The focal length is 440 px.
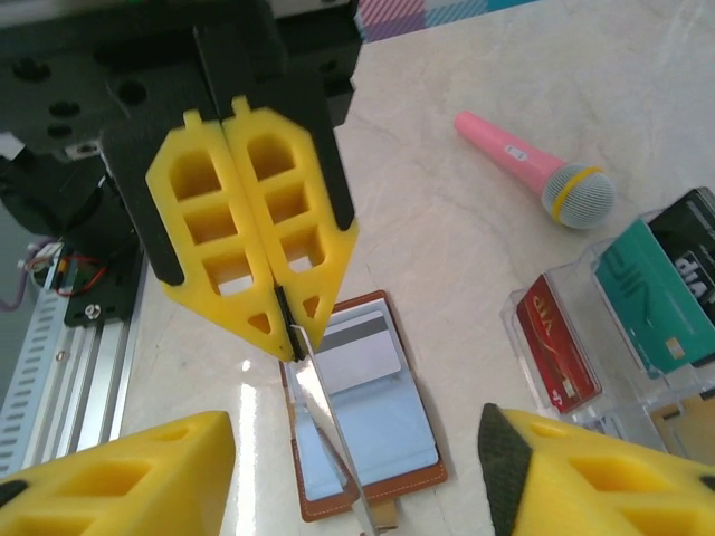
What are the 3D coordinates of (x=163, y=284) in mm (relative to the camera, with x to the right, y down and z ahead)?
(-44, 3, 101)

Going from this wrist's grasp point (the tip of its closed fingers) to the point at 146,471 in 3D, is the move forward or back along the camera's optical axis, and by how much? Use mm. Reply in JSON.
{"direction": "back", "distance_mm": 26}

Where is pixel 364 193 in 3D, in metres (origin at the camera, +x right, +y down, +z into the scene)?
(0.013, -0.077, 0.447)

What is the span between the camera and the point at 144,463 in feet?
0.226

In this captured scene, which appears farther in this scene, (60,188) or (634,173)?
(634,173)

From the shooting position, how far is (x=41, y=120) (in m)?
0.106

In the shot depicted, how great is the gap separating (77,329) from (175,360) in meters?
0.122

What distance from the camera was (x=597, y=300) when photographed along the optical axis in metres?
0.298

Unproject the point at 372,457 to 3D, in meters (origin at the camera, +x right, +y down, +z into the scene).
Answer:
(0.014, 0.133, 0.309)

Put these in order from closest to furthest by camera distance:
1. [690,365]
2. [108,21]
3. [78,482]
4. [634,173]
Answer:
[78,482] < [108,21] < [690,365] < [634,173]

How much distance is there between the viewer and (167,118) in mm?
97

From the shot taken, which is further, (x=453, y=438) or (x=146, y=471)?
(x=453, y=438)

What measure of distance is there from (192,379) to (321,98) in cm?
33.5

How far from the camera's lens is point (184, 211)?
0.099 meters

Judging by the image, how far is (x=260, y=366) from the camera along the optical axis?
0.374 metres

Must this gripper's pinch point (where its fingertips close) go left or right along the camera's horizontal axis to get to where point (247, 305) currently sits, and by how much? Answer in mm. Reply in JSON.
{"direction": "left", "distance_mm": 27}

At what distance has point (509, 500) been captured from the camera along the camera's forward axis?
80 millimetres

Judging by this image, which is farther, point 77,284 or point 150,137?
point 77,284

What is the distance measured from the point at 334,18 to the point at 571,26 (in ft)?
1.675

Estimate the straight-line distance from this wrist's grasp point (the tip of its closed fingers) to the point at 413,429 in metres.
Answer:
0.237

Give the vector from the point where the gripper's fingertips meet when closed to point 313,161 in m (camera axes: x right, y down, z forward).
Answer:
(-0.011, -0.061, 0.013)

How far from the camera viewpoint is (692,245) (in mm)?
248

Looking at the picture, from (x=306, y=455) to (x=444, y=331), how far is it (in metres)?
0.143

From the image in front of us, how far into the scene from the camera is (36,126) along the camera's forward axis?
108 mm

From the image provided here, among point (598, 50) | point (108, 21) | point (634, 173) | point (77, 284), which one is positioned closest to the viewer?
point (108, 21)

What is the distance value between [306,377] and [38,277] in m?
0.489

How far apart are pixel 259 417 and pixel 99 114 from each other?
288mm
